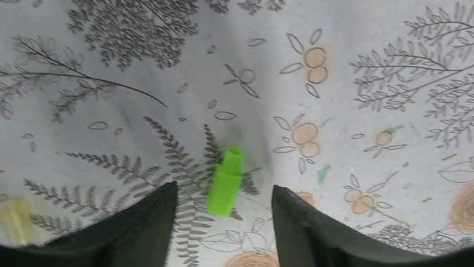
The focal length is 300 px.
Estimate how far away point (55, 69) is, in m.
0.129
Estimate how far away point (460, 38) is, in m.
0.135
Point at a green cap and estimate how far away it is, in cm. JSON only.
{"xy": [226, 184], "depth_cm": 15.3}
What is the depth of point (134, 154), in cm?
14.9
